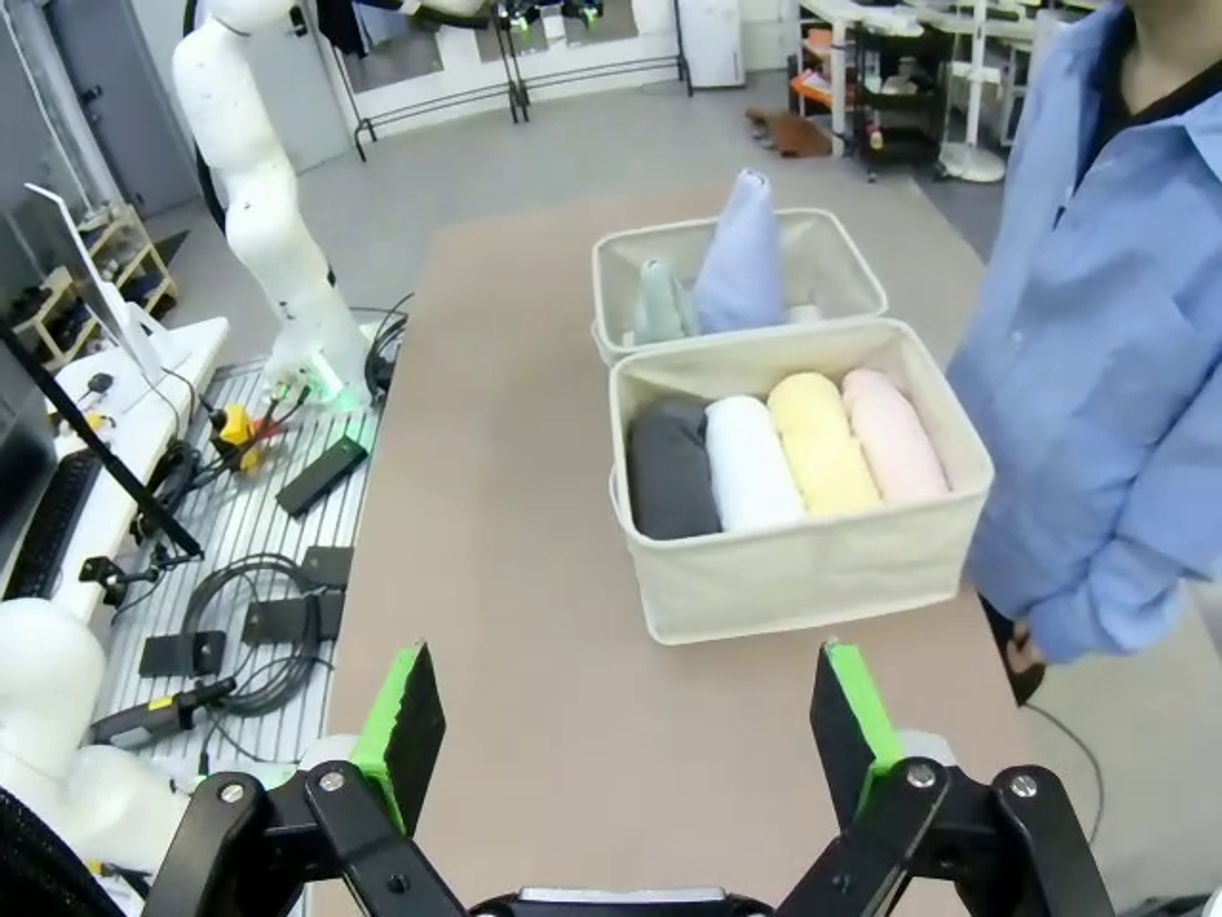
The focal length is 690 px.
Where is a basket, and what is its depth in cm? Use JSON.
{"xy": [888, 558], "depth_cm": 50.4}
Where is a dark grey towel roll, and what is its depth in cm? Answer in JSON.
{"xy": [669, 457], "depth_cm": 60.3}
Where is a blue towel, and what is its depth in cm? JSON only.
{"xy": [739, 297], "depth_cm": 70.2}
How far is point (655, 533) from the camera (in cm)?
56.8
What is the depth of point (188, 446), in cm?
102.8
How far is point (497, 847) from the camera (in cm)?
48.5
